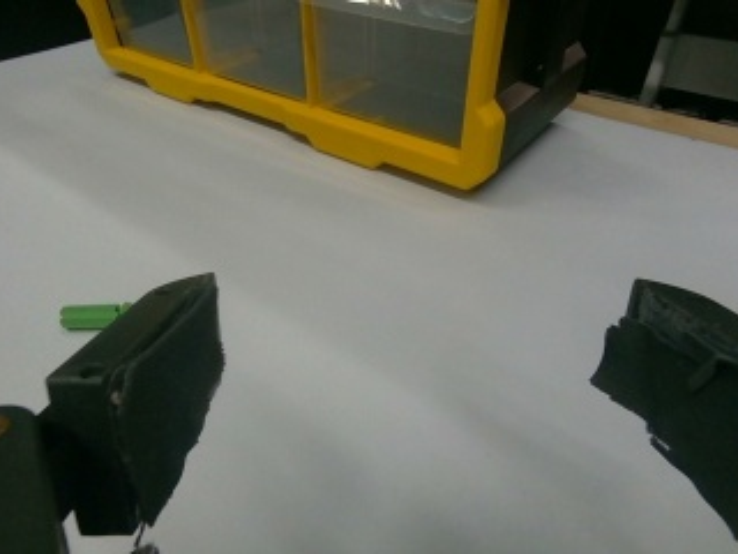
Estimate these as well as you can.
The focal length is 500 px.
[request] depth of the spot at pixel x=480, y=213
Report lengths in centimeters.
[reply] About 28.6 cm from the camera.
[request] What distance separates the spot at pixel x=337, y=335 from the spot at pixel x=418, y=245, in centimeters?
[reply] Roughly 7.5 cm.
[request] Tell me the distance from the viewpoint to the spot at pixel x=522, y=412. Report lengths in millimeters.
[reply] The spot at pixel x=522, y=412 sits about 187 mm away.
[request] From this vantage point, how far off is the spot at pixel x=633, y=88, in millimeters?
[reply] It's 1486 mm away.
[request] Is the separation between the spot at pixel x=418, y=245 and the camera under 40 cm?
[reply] Yep.
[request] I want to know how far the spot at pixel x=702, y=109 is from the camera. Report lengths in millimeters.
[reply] Roughly 1486 mm from the viewpoint.
